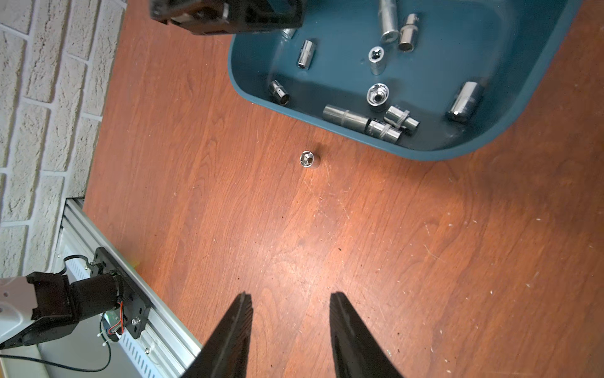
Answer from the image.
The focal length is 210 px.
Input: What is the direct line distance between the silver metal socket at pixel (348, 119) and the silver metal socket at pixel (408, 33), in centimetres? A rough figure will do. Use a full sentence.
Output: Measured point to point, the silver metal socket at pixel (348, 119) and the silver metal socket at pixel (408, 33) are 9 cm apart.
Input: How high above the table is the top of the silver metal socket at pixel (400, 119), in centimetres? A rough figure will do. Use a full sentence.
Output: Measured up from the table, the highest point of the silver metal socket at pixel (400, 119) is at 2 cm.
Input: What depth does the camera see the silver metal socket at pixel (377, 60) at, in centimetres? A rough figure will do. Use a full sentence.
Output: From where the picture was taken, the silver metal socket at pixel (377, 60) is about 20 cm away.
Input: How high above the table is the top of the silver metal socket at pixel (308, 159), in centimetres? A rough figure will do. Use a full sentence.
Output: Measured up from the table, the highest point of the silver metal socket at pixel (308, 159) is at 2 cm.
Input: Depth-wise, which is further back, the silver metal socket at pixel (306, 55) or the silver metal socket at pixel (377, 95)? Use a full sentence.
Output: Depth comparison of the silver metal socket at pixel (306, 55) and the silver metal socket at pixel (377, 95): the farther is the silver metal socket at pixel (306, 55).
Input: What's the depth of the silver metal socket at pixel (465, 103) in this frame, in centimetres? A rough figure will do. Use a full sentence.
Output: The range from the camera to the silver metal socket at pixel (465, 103) is 17 cm.
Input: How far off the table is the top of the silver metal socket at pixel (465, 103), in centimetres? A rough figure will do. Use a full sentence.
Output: The top of the silver metal socket at pixel (465, 103) is 2 cm above the table.
